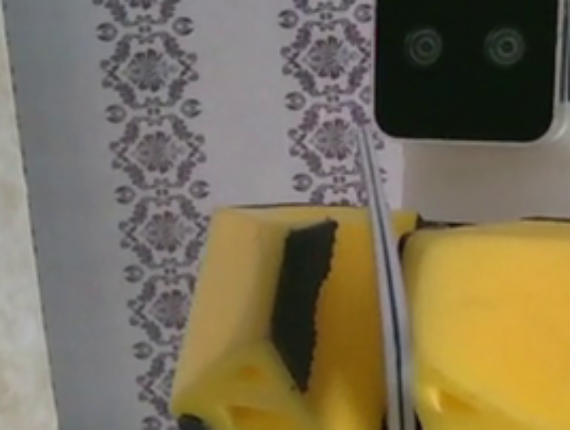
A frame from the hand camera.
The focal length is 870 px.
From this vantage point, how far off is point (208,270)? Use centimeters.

approximately 13.0 centimeters

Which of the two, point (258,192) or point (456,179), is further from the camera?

point (258,192)

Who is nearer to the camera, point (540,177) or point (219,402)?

point (219,402)

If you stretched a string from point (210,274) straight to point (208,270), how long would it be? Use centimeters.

approximately 0.2 centimeters

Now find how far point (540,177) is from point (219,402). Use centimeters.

approximately 10.6 centimeters

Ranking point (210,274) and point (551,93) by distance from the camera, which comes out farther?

point (551,93)

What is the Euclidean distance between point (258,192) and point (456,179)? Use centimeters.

approximately 46.3 centimeters

